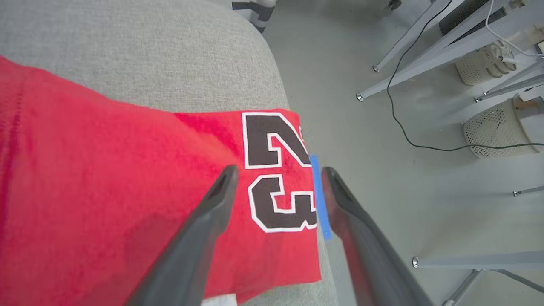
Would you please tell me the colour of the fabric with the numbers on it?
The fabric is red.

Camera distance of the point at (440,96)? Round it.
Around 118 cm

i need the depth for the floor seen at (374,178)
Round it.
Around 87 cm

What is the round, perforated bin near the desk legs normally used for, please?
It is normally used for holding rubbish.

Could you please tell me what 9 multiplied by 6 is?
9 multiplied by 6 is 54.

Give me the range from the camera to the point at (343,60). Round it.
Around 102 cm

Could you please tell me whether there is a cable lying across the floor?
Yes, there is.

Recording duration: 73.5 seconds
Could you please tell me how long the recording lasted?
The recording lasted 73.5 seconds.

